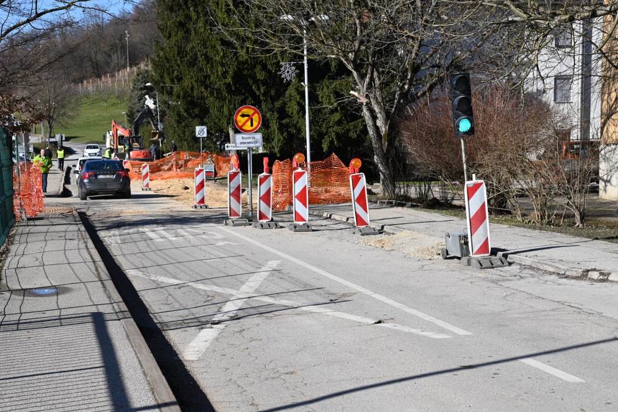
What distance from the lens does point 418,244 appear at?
47.5ft

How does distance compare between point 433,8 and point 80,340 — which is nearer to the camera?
point 80,340

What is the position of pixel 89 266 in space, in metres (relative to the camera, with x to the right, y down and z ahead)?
(-3.47, 0.96, 11.67)

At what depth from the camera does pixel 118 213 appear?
74.4ft

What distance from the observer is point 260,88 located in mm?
35715

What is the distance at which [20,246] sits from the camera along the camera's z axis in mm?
14138

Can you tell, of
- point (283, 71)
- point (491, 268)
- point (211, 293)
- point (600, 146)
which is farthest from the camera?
point (283, 71)

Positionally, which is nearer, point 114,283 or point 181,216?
point 114,283

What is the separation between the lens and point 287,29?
2453cm

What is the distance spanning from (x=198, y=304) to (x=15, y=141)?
1585 centimetres

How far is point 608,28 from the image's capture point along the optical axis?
2153cm

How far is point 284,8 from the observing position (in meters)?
21.8

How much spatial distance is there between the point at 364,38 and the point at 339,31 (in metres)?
0.98

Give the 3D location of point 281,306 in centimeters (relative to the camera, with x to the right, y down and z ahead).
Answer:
(-33, 123, 901)

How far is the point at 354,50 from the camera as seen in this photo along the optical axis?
21.5 meters

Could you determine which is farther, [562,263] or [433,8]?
[433,8]

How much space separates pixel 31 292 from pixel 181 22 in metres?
31.5

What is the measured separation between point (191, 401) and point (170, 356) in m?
1.37

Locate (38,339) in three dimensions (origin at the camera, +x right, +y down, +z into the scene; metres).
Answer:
(-2.61, 1.29, 7.10)

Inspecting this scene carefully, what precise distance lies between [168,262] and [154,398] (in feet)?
25.2

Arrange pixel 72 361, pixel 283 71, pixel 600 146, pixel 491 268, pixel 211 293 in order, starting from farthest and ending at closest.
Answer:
pixel 283 71
pixel 600 146
pixel 491 268
pixel 211 293
pixel 72 361

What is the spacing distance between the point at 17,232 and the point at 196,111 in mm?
26180

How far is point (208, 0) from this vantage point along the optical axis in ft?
114
